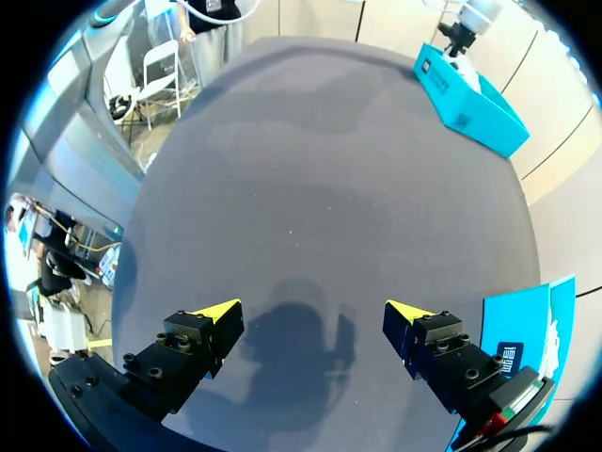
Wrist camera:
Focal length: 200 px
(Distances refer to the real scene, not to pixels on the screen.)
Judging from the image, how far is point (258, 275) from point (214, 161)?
About 20.3 centimetres.

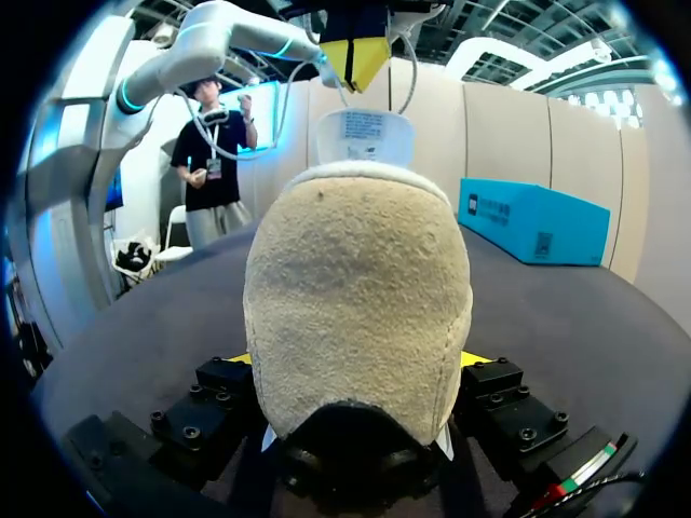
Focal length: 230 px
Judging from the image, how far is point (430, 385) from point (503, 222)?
About 45.4 centimetres.

